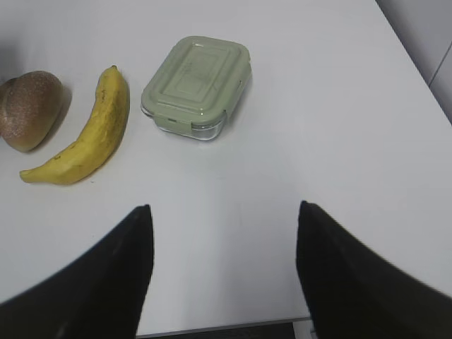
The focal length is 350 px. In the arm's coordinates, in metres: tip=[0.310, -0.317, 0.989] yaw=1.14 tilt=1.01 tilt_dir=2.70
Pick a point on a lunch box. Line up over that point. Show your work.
Lunch box: pixel (198, 85)
Spot straight below the gripper: (214, 325)
Gap right in the picture ≈ -0.020 m
Gap up in the picture ≈ 0.243 m
Picture right, in the arm's axes = (cos(yaw), sin(yaw)) = (cos(1.14), sin(1.14)) = (0.418, 0.909)
Picture up, in the arm's axes = (-sin(yaw), cos(yaw)) = (-0.909, 0.418)
Move = gap right × picture right + gap up × picture up = -0.020 × (0.418, 0.909) + 0.243 × (-0.909, 0.418) = (-0.229, 0.083) m
Target = tip + move = (0.310, -0.317) + (-0.229, 0.083) = (0.081, -0.234) m
Length of the move = √((-0.229)² + 0.083²) = 0.244 m
Already lined up (within 0.02 m)? 0.244 ≥ 0.02, so no
